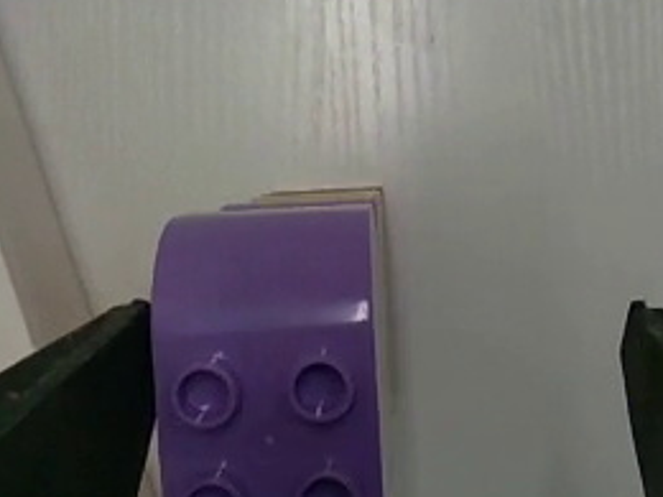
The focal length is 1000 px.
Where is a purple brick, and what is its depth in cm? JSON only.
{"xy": [261, 289], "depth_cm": 14.1}
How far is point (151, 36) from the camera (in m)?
0.286
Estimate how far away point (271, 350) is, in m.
0.137
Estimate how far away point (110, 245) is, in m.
0.288
